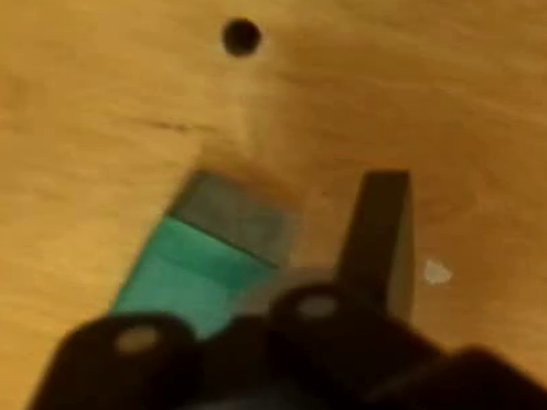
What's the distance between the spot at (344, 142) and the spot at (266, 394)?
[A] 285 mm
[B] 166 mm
[B] 166 mm

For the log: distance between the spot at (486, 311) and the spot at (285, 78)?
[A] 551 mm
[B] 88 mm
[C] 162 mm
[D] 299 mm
[B] 88 mm

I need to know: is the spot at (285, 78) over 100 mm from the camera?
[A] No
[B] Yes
[B] Yes

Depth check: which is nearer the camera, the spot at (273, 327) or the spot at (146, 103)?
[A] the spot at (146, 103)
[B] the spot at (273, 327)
[B] the spot at (273, 327)

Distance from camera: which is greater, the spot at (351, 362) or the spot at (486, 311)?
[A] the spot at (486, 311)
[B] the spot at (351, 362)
[A] the spot at (486, 311)

